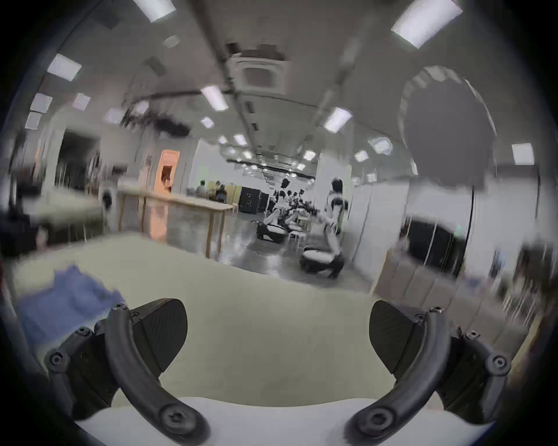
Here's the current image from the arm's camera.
Query: I wonder if the point at [341, 213] is further away from the camera than the point at [252, 285]. Return JSON.
Result: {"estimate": true}
Query: Check whether the point at [308, 296] lies at a greater depth than the point at [336, 179]. Return JSON.
Result: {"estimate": false}
Query: closest to cam between the point at [328, 208] and the point at [255, 288]? Return JSON.
Result: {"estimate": "point at [255, 288]"}
Query: How far apart are the point at [416, 234] and the point at [328, 208] in real space, point to point, in cm? Return JSON.
Result: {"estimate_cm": 272}
Query: At what distance from the camera does the point at [416, 234] appear, in cm? Return JSON.
Result: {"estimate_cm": 316}
Query: Roughly how far is the point at [308, 296] from the point at [255, 288] in the actual scene, in cm? Return JSON.
Result: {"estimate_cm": 32}
Query: So how far is the point at [336, 179] from the point at [341, 213], in cm? Return JSON.
Result: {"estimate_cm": 57}
